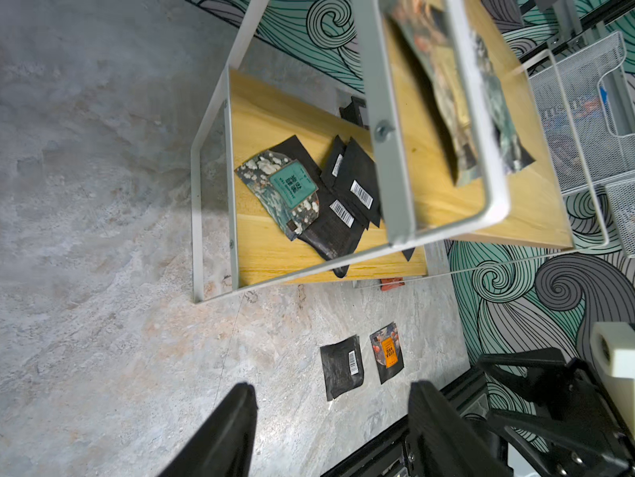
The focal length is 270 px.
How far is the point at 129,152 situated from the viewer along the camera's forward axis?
34.7 centimetres

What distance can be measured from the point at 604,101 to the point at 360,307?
646 mm

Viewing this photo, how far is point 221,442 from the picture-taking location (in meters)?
0.067

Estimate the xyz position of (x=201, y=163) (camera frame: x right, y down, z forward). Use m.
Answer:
(-0.165, -0.100, 0.395)

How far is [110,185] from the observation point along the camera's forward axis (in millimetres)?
328

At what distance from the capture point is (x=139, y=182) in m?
0.345

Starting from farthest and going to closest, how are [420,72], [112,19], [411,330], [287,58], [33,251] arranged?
[411,330]
[287,58]
[112,19]
[33,251]
[420,72]

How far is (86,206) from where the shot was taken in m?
0.310

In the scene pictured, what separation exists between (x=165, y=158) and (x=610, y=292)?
0.900 meters

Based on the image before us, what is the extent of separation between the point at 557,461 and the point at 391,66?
0.326m

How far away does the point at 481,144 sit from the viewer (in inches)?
2.77

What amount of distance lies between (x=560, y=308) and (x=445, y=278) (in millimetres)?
270

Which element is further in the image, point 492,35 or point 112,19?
point 112,19

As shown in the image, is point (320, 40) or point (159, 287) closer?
point (159, 287)

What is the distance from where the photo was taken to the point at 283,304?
42.0 cm

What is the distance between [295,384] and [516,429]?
27.7 centimetres

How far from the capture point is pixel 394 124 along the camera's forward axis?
0.308 feet

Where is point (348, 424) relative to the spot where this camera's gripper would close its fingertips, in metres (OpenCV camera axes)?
(0.047, 0.239, 0.345)

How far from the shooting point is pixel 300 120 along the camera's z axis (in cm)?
30.4

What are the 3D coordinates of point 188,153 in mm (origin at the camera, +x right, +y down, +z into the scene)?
(-179, -111, 388)

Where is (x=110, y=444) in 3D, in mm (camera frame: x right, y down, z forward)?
(-207, 193, 277)

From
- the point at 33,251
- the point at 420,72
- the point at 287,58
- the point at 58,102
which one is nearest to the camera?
the point at 420,72

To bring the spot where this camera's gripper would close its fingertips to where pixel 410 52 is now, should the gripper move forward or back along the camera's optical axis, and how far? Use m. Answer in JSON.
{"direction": "forward", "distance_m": 0.018}

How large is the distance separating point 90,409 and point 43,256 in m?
0.149

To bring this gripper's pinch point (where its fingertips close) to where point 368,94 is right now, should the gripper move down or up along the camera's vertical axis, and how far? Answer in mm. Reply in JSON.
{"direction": "up", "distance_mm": 104}

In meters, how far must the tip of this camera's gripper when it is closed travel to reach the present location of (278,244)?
0.170

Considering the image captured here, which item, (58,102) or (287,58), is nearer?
(58,102)
